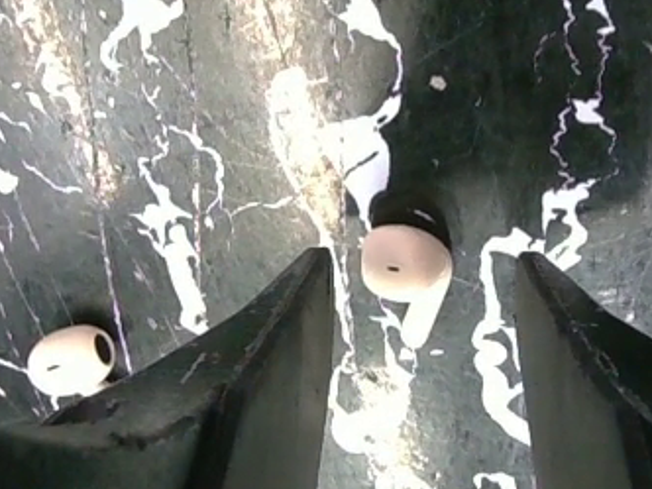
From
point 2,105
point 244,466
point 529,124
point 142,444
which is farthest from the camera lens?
point 2,105

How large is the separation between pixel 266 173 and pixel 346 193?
1.7cm

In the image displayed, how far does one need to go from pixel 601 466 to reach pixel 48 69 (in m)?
0.131

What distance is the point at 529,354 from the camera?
5.03 inches

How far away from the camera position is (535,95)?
0.451 feet

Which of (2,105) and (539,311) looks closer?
(539,311)

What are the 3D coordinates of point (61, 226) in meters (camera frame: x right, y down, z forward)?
(-0.058, -0.004, 0.181)

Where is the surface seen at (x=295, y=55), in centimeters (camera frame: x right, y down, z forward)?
(-0.6, -3.6, 14.4)

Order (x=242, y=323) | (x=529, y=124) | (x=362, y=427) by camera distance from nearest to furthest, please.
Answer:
(x=242, y=323)
(x=529, y=124)
(x=362, y=427)

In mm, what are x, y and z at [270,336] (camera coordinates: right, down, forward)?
(-7, 12, 104)

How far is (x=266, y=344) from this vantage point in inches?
3.97

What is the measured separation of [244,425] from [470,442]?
4.69 inches

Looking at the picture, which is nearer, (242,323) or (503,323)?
(242,323)

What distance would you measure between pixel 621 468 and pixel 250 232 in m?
0.114

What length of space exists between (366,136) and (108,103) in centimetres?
5.3

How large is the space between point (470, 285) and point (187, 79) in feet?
0.236

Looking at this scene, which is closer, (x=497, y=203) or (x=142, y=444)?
(x=142, y=444)

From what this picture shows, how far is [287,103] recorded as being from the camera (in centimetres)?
15.0

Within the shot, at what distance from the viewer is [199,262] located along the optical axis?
0.584 feet

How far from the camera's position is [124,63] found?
15.4 cm

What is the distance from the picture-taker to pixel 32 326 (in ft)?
0.662

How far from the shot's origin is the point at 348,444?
0.659 feet

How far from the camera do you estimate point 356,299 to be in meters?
0.174
